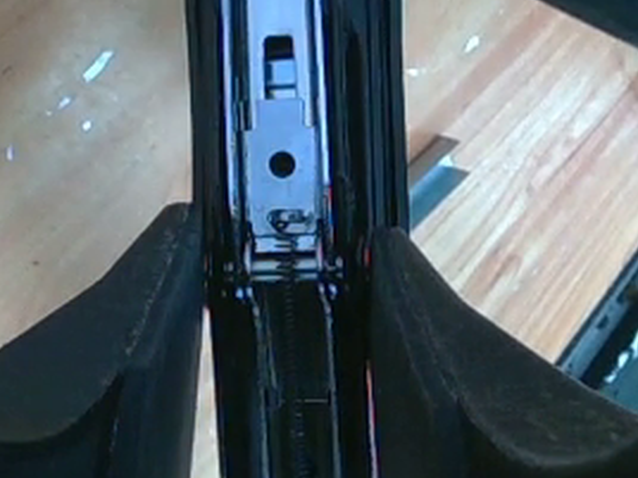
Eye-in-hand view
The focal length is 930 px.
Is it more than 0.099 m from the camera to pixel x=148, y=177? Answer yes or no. yes
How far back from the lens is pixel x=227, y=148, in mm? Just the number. 141
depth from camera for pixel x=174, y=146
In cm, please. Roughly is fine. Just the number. 22
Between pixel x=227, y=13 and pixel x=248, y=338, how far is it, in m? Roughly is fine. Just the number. 0.05
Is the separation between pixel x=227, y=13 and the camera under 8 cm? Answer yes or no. no
